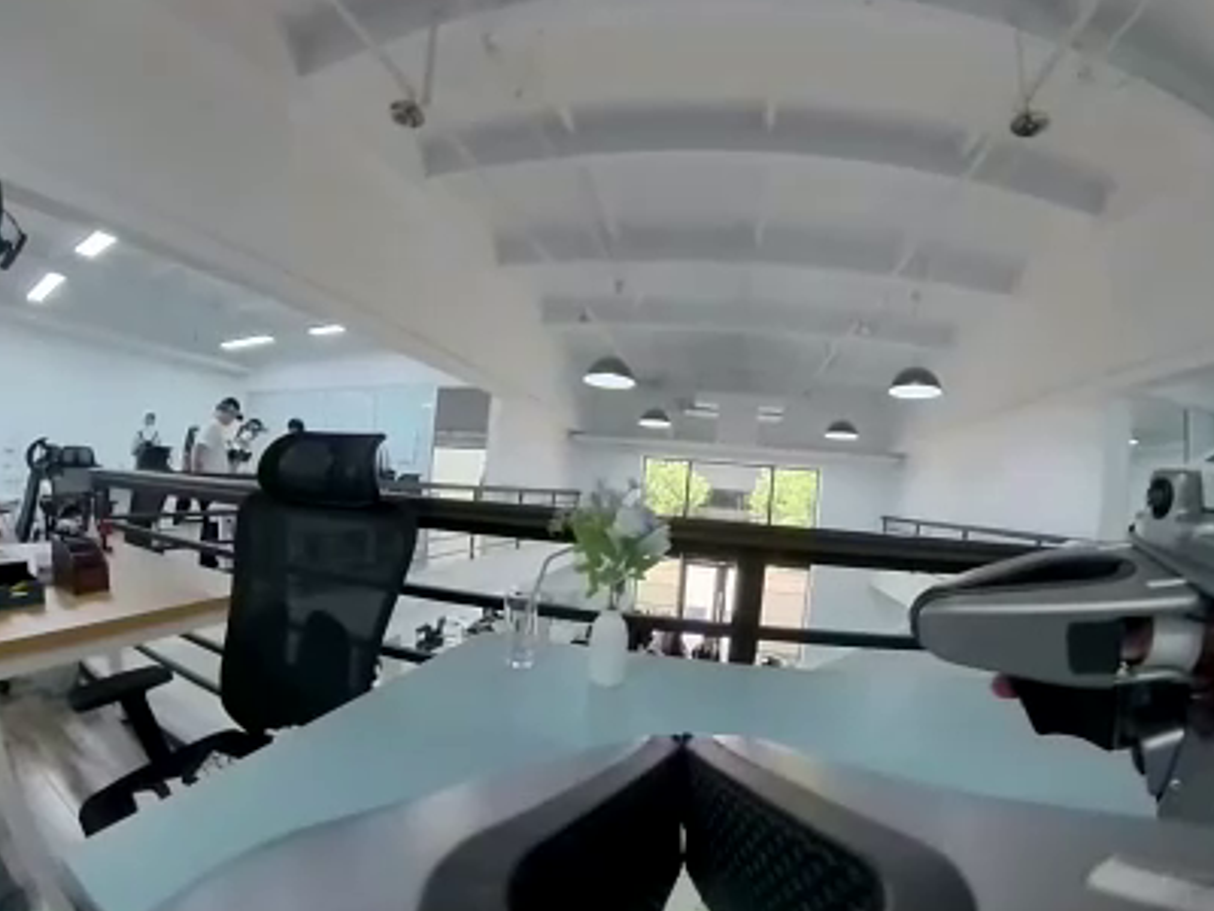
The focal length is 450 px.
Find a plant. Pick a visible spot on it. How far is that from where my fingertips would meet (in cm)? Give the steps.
Where the fingertips would meet: pixel (704, 714), depth ≈ 11.0 cm
Plant: pixel (620, 539), depth ≈ 66.8 cm
Ahead = object depth − fingertip depth = 66.8 − 11.0 = 55.8 cm
Right of the fingertips ≈ -8.6 cm
Down from the fingertips ≈ -0.4 cm
Straight-line distance = √(ahead² + right² + down²) = √(55.8² + (-8.6)² + (-0.4)²) = 56.5 cm
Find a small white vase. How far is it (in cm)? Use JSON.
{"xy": [605, 636], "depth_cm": 71.4}
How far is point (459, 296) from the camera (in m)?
4.015
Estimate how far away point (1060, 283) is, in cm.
302.6
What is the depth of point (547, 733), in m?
0.547
